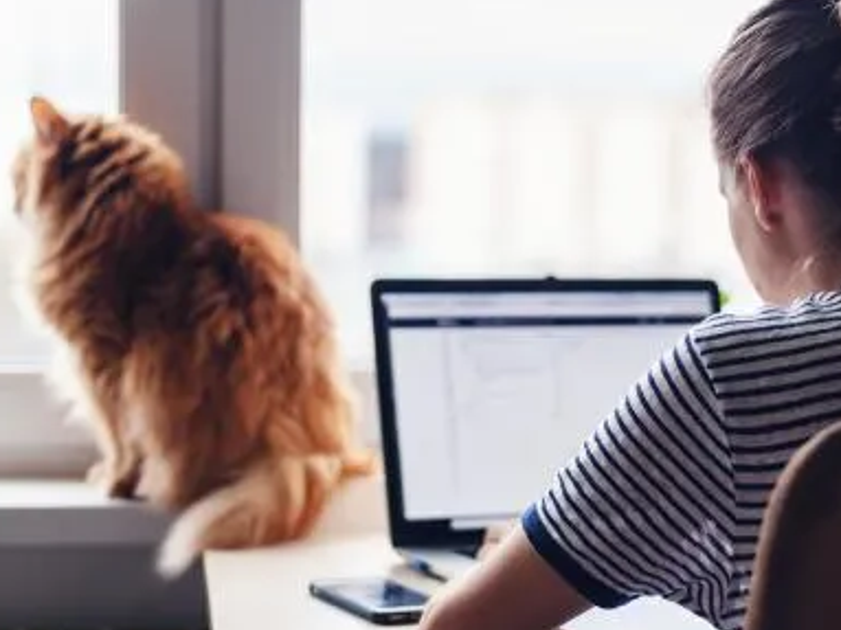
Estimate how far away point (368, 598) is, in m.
1.646
